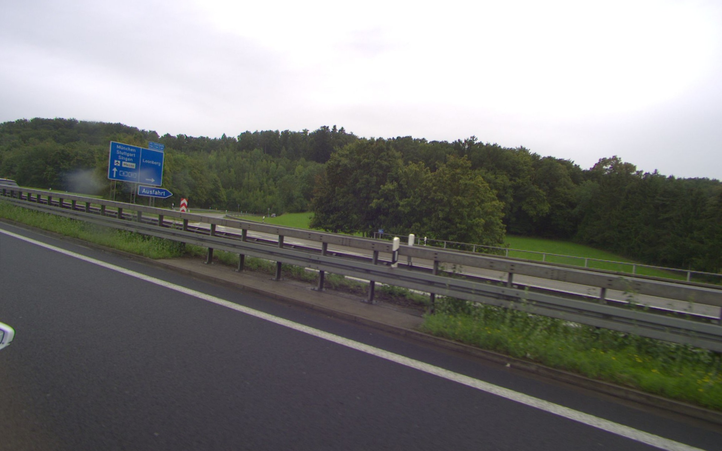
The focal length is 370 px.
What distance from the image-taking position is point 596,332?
5521 mm

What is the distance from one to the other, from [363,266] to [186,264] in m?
5.48

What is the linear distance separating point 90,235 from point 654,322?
49.9ft

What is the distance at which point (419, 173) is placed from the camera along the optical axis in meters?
30.9

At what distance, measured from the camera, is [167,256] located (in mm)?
10556

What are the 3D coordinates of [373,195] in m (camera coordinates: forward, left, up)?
(30.89, -0.87, 3.24)

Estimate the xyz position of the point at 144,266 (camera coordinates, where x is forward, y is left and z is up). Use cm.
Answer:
(938, 550, -76)

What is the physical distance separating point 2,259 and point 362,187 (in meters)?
25.1

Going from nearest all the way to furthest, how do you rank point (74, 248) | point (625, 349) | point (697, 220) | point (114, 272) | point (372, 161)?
point (625, 349) → point (114, 272) → point (74, 248) → point (372, 161) → point (697, 220)

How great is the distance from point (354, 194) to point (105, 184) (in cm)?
4734

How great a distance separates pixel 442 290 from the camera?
6472 mm

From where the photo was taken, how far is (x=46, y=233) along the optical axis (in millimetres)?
14325

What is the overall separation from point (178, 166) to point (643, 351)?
3327 inches

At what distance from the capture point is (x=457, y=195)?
95.8ft

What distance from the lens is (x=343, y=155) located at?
34191mm

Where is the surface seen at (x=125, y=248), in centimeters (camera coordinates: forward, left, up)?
(1127, 720, -39)

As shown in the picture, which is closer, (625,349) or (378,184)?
(625,349)

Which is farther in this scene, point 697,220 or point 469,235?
point 697,220

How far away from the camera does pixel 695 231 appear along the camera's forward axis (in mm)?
67643

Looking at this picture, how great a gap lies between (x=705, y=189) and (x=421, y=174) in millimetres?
73512

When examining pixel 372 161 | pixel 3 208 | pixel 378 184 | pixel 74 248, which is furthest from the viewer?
pixel 378 184

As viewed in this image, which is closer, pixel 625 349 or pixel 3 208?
pixel 625 349

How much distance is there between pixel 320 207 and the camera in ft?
126
